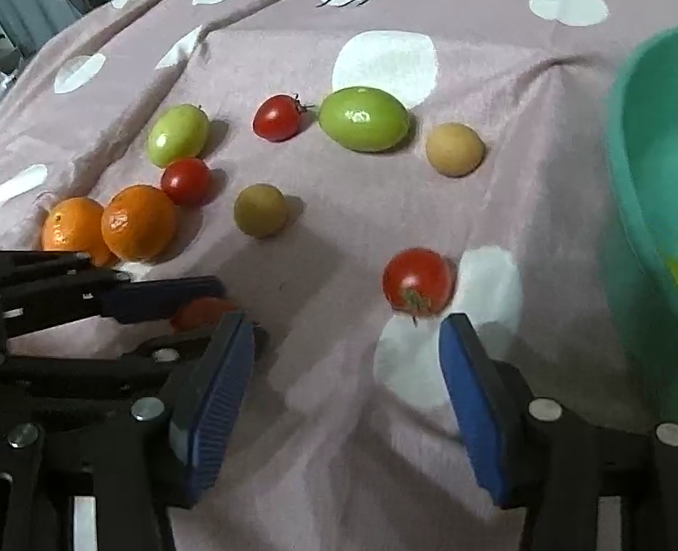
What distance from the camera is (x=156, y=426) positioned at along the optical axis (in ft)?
0.249

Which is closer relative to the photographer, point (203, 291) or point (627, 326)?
point (627, 326)

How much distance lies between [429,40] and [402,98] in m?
0.041

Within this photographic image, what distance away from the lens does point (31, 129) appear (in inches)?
14.67

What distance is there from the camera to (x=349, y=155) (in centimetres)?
24.3

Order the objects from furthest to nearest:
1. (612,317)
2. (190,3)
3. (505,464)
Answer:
(190,3)
(612,317)
(505,464)

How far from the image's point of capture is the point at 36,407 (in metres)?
0.101

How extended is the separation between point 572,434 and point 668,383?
5.1cm

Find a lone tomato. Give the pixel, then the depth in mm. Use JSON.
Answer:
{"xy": [418, 282], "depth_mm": 168}

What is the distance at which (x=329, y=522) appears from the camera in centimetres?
12.0

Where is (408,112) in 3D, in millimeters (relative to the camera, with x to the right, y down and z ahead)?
(41, -94, 245)

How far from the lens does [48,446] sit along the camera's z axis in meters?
0.069

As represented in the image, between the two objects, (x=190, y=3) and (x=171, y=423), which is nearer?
(x=171, y=423)

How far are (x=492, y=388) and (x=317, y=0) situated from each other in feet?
1.292

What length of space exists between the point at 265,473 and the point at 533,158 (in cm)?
16.7

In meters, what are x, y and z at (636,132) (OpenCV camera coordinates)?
(0.127, -0.056, 0.151)

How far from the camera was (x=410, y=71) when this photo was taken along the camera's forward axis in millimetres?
248

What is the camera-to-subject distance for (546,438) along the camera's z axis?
0.233 ft

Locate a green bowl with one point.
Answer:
(639, 172)
